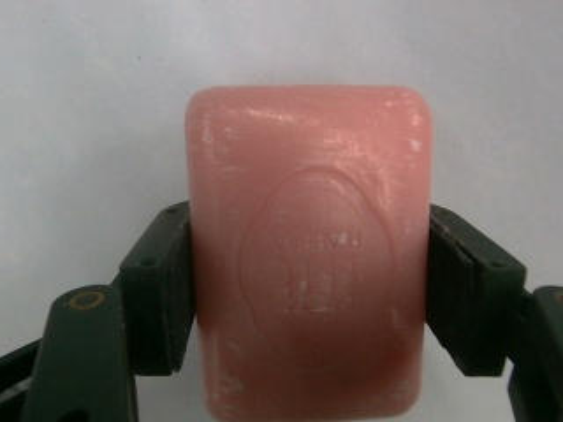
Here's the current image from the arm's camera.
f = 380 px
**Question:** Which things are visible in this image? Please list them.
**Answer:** The image shows a pink bar that appears to be soap and the dark fingers of a gripper on either side of it.

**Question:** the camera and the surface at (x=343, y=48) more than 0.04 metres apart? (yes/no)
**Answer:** Yes

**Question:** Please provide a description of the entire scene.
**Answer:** A pink, rectangular bar with rounded corners, which appears to be soap, occupies the centre of the view, with an oval outline and faint raised lettering on its face. Dark gripper fingers are positioned at its left and right sides. The background is plain and pale grey, with no other objects evident.

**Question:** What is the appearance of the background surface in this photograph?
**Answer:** The background is a plain, pale grey surface.

